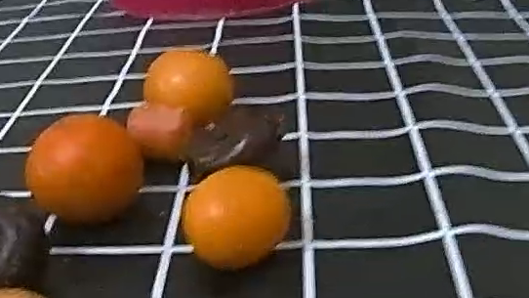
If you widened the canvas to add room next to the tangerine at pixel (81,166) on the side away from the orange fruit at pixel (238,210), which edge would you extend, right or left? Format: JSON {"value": "left"}
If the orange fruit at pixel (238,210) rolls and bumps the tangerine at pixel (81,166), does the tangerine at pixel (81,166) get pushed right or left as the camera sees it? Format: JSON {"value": "left"}
